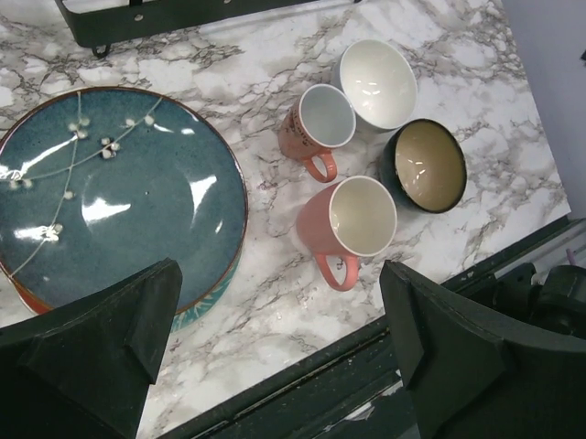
Prompt: Should someone behind the camera, looking the same way, grab the dark cream-lined bowl at (422, 169) with their right or left hand to avoid reaching across their body?
Response: right

Prompt: Suppose the pink mug at (349, 221) stays put and the gripper edges right from the camera's view. Does the gap between them shrink?
Response: yes

Prompt: If the two vertical halves of the frame changed places, would the dark cream-lined bowl at (422, 169) be found to the left of the centre line?
Response: yes

